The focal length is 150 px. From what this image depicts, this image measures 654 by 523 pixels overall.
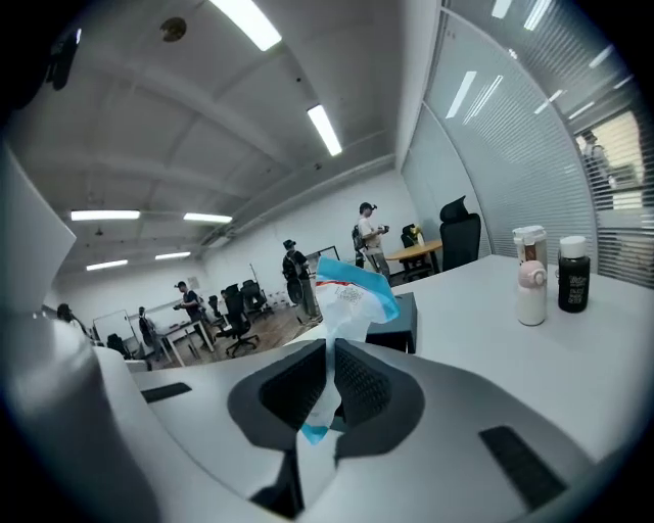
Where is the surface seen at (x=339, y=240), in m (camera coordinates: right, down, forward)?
(0.247, -0.567, 3.872)

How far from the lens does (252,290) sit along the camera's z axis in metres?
3.780

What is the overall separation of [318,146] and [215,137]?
2.147 m

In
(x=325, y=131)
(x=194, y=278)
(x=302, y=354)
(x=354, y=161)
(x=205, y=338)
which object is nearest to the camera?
(x=302, y=354)

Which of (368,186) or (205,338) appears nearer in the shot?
(205,338)

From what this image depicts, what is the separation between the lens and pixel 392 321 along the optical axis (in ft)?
1.252

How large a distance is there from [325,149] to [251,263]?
3.908 meters

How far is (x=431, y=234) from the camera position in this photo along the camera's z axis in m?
2.791

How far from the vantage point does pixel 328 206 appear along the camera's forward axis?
388.7 cm

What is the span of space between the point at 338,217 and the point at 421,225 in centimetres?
201.8

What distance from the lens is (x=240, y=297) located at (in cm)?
238.5

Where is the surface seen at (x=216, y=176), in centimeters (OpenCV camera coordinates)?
(-246.9, -188.2, 262.8)

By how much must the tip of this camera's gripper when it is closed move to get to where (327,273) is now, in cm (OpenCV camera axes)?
(0.5, -4.4, 2.3)

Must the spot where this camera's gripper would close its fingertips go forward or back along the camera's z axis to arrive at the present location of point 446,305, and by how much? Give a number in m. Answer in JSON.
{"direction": "forward", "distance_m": 0.334}

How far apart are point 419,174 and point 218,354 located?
504.2 cm

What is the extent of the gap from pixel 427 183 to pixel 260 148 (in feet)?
10.508

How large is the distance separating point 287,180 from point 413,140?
2.761 m

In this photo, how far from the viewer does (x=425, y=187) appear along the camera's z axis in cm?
232.0

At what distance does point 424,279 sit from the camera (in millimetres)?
766

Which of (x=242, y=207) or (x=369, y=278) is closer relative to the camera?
(x=369, y=278)

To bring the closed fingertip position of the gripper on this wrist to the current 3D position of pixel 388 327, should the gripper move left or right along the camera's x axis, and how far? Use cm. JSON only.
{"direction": "right", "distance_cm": 15.6}

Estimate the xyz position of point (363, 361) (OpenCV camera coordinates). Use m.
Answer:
(0.018, 0.054, 0.075)

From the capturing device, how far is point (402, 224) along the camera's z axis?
11.174ft

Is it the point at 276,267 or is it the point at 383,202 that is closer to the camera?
the point at 383,202

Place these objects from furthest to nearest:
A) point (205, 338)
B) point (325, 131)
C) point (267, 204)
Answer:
point (267, 204)
point (205, 338)
point (325, 131)

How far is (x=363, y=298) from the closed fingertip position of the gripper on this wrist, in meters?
0.043

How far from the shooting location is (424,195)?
248.1 centimetres
